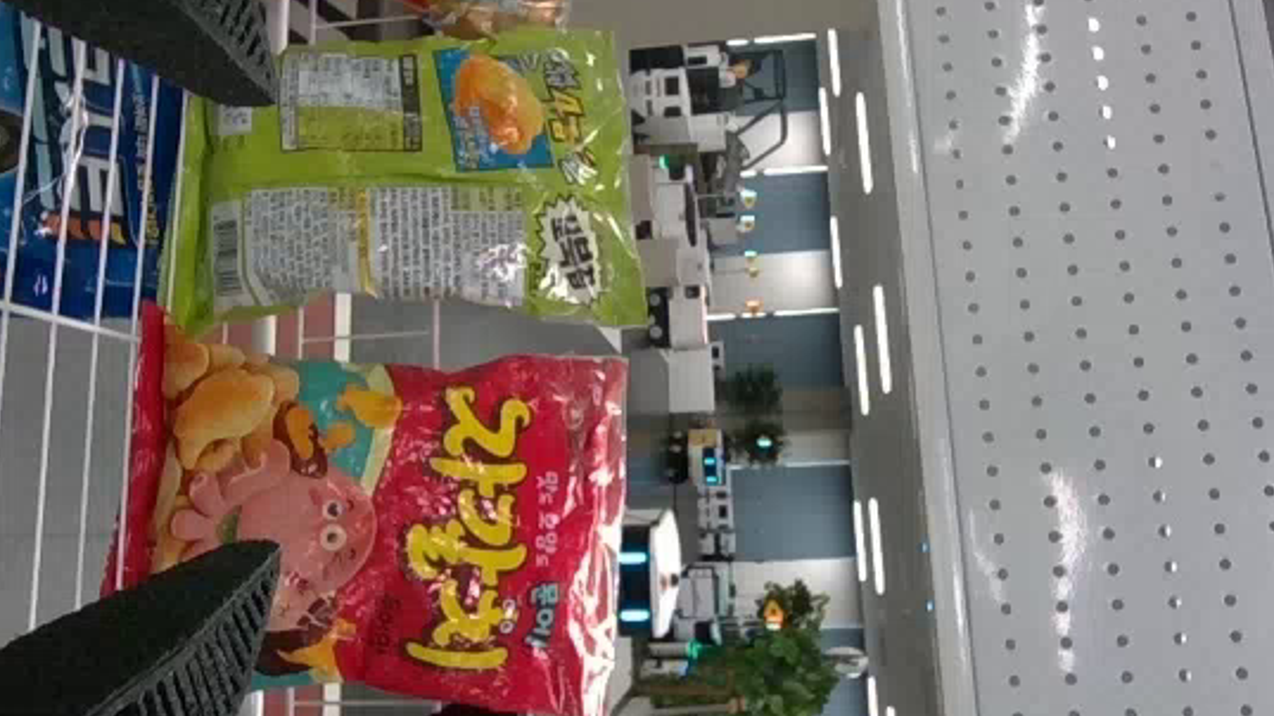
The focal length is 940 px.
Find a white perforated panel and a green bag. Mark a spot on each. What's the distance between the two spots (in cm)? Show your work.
White perforated panel: at (1128, 328), depth ≈ 45.0 cm
Green bag: at (409, 183), depth ≈ 43.4 cm
Offset across the image ≈ 35.0 cm
Depth offset = 45.0 - 43.4 = 1.6 cm
Distance = √(offset across the image² + depth offset²) = √(35.0² + 1.6²) = 35.0 cm
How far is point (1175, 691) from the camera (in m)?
0.416
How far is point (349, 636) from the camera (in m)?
0.392
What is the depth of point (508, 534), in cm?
41.7
